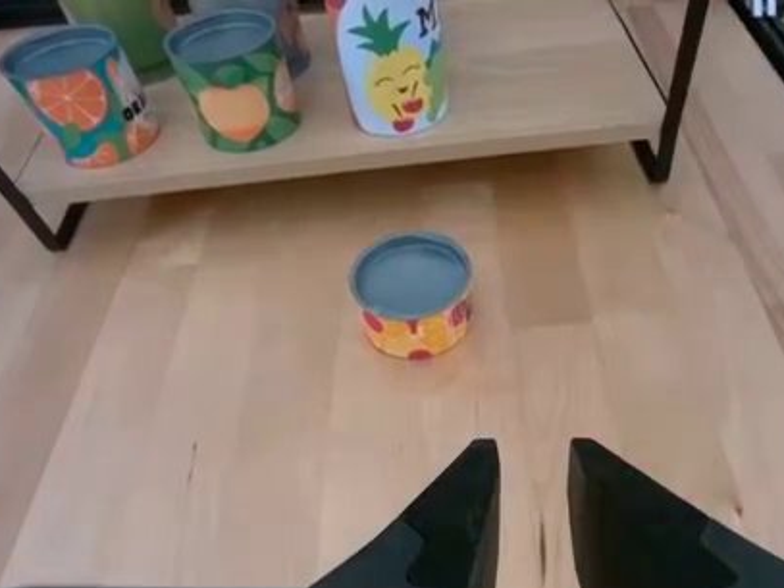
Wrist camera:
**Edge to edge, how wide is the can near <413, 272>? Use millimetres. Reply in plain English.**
To fit around the can near <413, 272>, the fingers should spread 61 mm.

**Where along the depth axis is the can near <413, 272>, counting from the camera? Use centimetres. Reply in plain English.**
The can near <413, 272> lies at roughly 34.4 cm from the camera.

